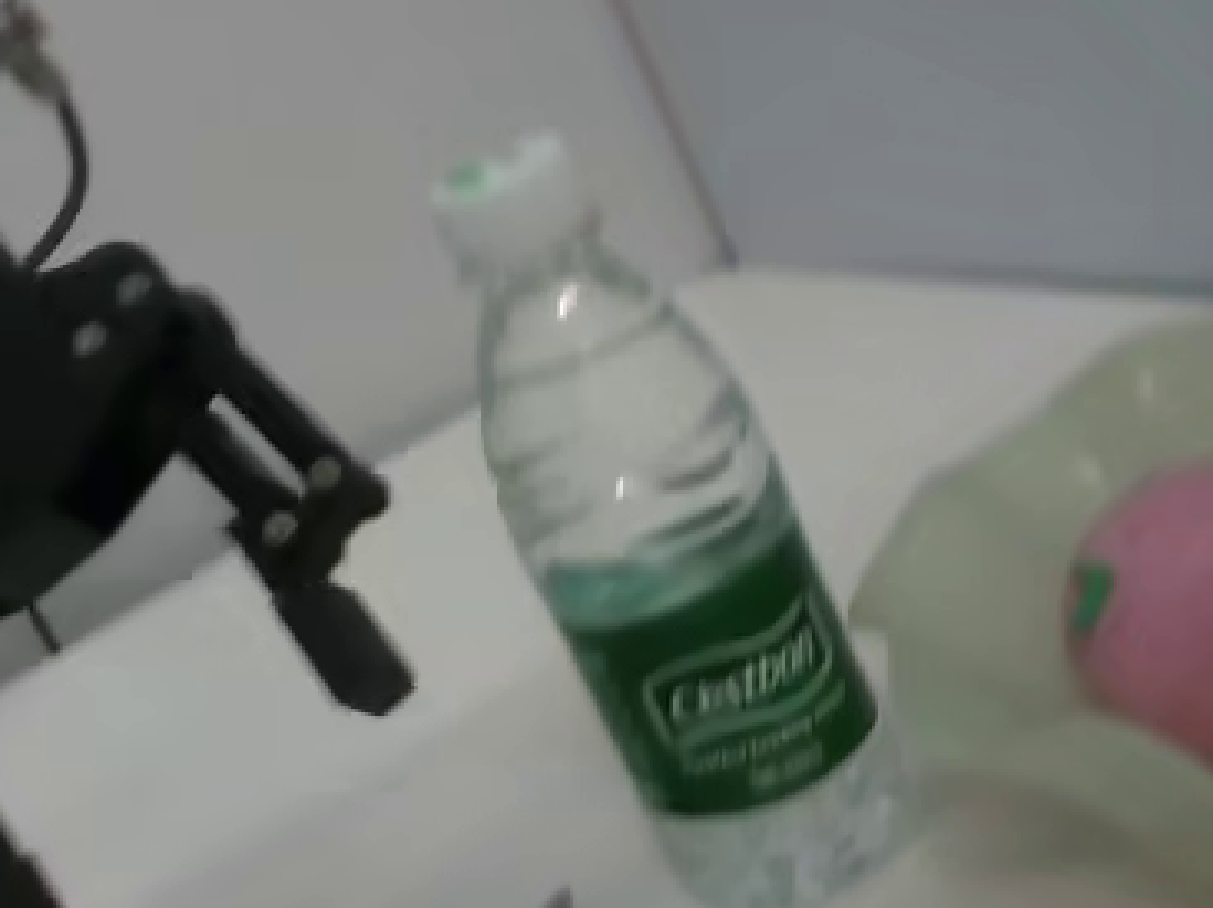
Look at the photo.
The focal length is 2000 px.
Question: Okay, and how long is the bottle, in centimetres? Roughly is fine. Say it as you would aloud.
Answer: Eighteen centimetres

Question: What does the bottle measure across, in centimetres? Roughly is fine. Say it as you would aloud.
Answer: Six centimetres

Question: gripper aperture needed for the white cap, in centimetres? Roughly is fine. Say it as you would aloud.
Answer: Three centimetres

